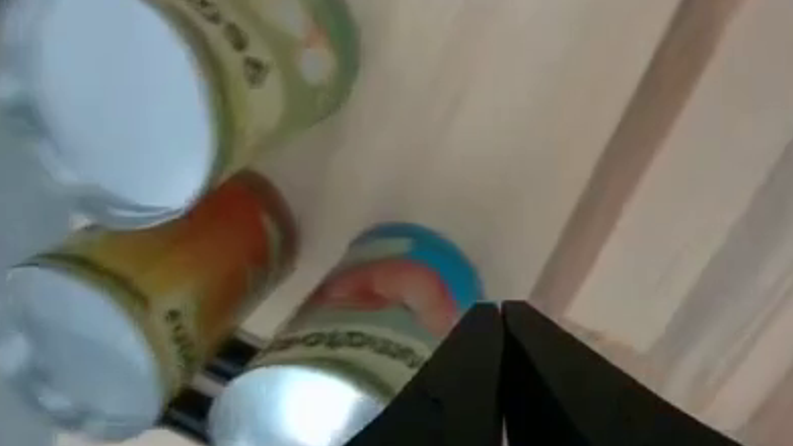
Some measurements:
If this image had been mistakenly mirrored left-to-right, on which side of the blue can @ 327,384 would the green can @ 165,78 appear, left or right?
right
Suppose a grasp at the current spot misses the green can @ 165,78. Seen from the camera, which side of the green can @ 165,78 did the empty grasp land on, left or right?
right
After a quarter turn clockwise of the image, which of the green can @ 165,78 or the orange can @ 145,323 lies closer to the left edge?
the orange can
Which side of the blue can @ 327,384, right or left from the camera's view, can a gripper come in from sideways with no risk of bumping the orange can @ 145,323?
right
